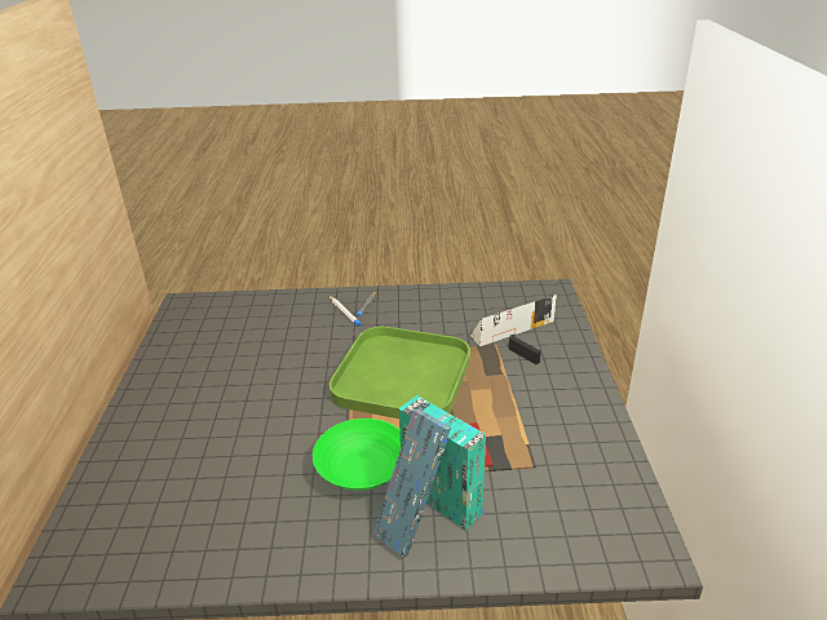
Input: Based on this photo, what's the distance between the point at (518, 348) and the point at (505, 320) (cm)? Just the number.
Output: 5.6
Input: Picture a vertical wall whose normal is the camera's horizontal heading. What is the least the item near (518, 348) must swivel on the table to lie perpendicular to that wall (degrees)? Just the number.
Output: 41
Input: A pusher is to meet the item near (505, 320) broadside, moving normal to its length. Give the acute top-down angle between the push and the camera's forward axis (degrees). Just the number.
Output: 28
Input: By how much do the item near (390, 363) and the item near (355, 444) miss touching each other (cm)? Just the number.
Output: 4.3
